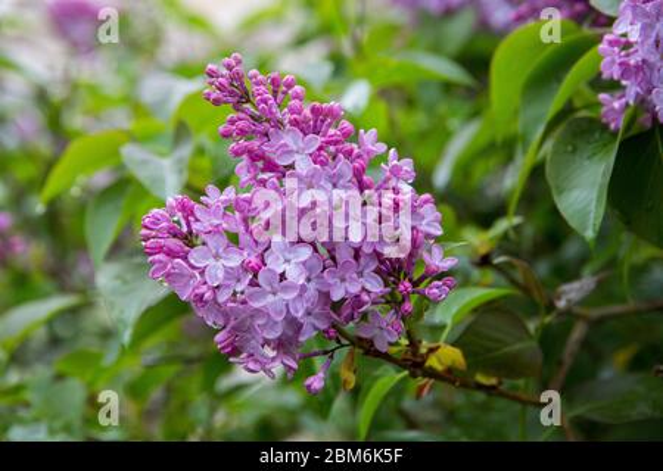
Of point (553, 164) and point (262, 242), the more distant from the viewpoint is point (553, 164).
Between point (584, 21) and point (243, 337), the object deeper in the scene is point (584, 21).
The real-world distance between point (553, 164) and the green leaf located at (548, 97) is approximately 29 mm.
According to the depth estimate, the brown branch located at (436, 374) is 372 mm from the camera.
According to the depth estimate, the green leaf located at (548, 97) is 426 mm from the camera.
